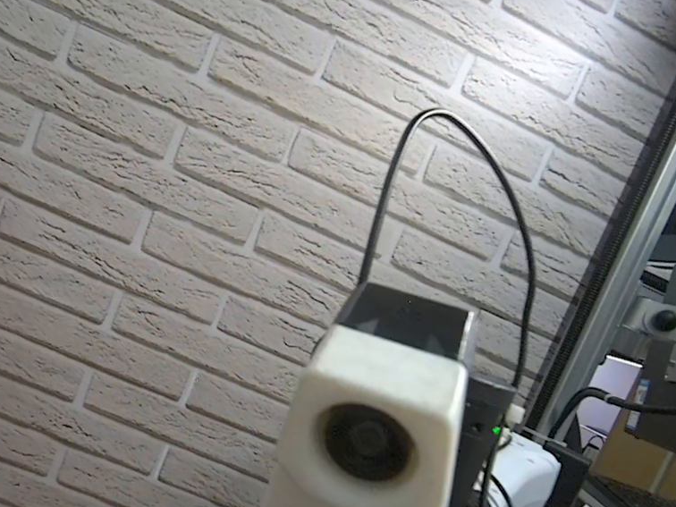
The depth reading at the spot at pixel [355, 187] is 71.3 cm.
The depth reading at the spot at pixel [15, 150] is 59.6 cm.
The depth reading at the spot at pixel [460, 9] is 73.0 cm.
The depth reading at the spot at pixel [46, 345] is 62.0 cm.
